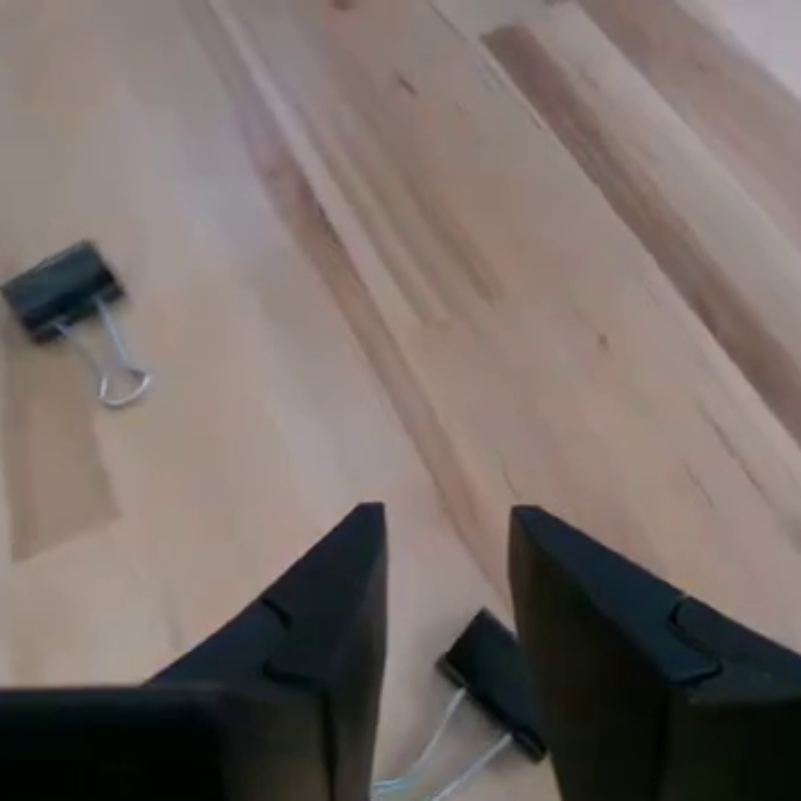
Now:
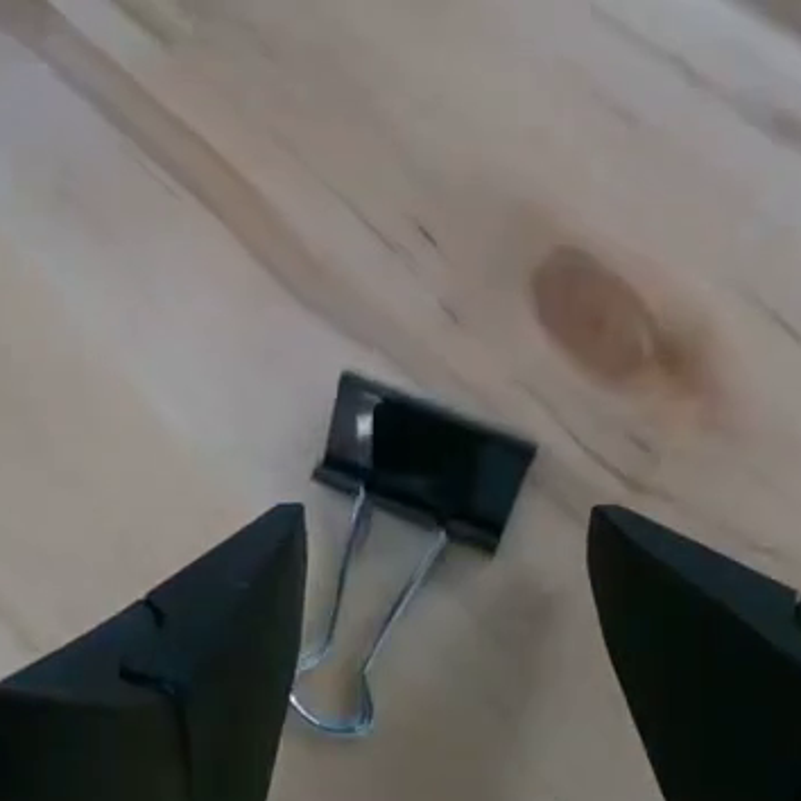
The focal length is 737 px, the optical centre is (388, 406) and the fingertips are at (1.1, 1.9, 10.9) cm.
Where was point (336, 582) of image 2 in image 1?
[424, 740]
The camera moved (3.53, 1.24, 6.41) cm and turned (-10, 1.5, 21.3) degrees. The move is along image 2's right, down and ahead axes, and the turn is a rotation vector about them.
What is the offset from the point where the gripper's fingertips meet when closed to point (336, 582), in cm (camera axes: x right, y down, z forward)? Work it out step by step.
In image 1: (424, 740)
Lens distortion: small
With the camera's turn undone = (424, 740) rotated by (10, -1.5, -21.3) degrees = (493, 567)
Shift in x = 493 − 336 = 157 px
Pixels from centre = 493 − 388 = 105 px
Depth = (focal length × move right − pixels from centre × move ahead) ÷ shift = (737 × 3.53 − 105 × 6.41) ÷ 157 = (2601.61 − 673.05) ÷ 157 = 1928.56 ÷ 157 = 12.3 cm
Right of the camera = (x − centre x) × depth ÷ focal length = (336 − 388) × 12.3 ÷ 737 = -0.9 cm
Down from the camera = (y − centre y) × depth ÷ focal length = (582 − 406) × 12.3 ÷ 737 = 2.9 cm
From the fingertips = (right, down, depth) − fingertips = (-0.9, 2.9, 12.3) − (1.1, 1.9, 10.9) = (-2.0, 1.0, 1.4) cm
Would closing now pinch that exact spot? maybe
